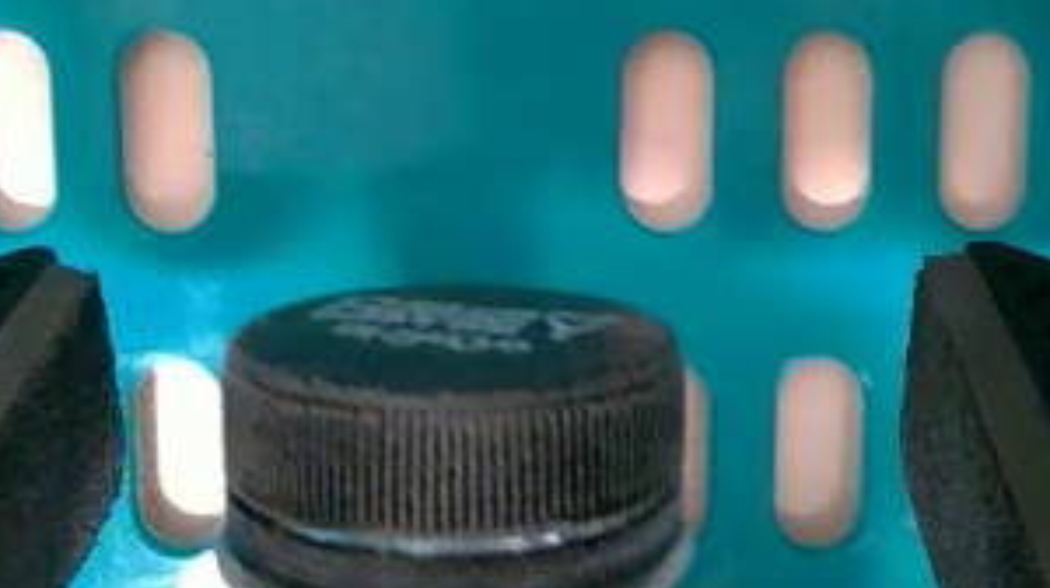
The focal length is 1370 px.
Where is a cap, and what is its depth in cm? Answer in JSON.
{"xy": [446, 449], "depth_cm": 10.1}
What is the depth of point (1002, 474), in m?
0.092
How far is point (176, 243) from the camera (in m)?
0.157
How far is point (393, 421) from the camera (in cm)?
10.2
